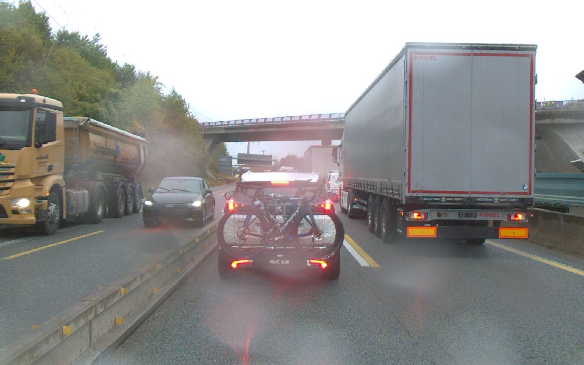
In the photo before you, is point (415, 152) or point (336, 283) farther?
point (415, 152)

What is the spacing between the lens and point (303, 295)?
7.77 m

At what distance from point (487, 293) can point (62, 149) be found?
11709mm

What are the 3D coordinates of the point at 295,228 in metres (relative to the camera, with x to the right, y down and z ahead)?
(0.04, 0.59, 8.27)

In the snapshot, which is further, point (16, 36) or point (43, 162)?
point (16, 36)

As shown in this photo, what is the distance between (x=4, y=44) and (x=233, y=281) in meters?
31.4

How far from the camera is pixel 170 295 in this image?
27.4ft

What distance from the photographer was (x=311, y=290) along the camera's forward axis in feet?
25.6

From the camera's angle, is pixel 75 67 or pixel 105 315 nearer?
pixel 105 315

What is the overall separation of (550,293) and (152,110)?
59373 millimetres

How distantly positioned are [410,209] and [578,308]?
463 cm

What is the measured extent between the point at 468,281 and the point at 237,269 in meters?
3.57

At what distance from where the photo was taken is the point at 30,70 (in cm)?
3727

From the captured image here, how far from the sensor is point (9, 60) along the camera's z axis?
34.3 m

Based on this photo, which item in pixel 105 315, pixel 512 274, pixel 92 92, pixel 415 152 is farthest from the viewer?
pixel 92 92

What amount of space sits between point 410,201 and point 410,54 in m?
2.64

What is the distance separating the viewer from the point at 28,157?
15.0 meters

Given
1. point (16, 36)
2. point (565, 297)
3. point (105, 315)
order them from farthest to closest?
point (16, 36) → point (565, 297) → point (105, 315)

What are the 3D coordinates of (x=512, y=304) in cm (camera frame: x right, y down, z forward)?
(272, 144, 749)

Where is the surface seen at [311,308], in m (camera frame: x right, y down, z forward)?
(0.24, 1.52, 7.71)

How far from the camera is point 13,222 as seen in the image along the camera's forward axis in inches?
592

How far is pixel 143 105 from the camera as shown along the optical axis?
200ft

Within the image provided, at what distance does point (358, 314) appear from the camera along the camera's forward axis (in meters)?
7.35
